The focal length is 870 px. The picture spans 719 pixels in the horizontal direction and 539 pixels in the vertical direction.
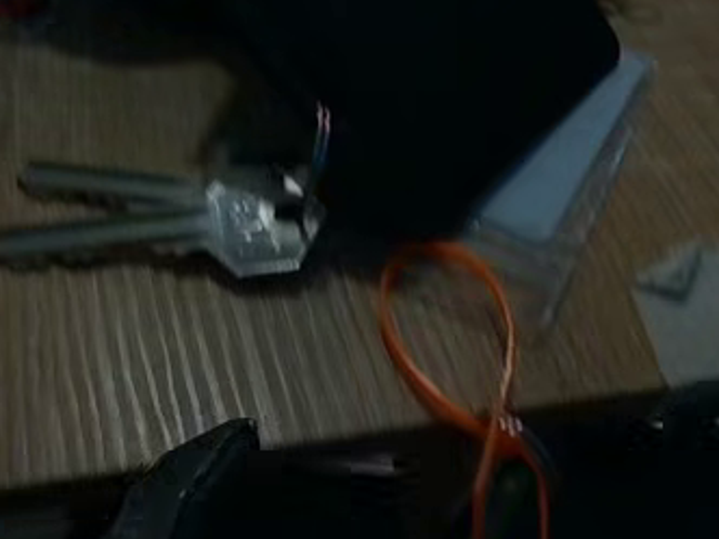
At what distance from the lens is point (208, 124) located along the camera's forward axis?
191 mm

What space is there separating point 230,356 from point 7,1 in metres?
0.11

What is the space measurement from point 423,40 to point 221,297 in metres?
0.07

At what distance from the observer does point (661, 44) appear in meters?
0.25

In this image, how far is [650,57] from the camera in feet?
0.78

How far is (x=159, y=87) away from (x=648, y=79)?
126mm

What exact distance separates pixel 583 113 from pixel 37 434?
14.5 centimetres

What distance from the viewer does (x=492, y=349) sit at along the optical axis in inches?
6.19

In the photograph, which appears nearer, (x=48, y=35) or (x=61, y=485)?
(x=61, y=485)

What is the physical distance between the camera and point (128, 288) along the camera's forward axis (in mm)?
157

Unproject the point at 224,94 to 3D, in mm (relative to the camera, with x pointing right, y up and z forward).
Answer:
(-30, 38, 200)

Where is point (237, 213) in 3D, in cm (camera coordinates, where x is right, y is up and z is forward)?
(-2.2, 1.0, 16.5)

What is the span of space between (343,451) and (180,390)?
0.03 m

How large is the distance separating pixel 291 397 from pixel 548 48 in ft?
0.38

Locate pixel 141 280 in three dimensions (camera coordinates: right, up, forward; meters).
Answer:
(-0.039, -0.002, 0.159)

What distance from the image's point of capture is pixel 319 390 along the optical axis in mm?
146

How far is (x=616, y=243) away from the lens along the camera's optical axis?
183 mm

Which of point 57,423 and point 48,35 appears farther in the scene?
point 48,35

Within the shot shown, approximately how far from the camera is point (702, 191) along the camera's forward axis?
201 mm

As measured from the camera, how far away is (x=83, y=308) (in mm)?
153
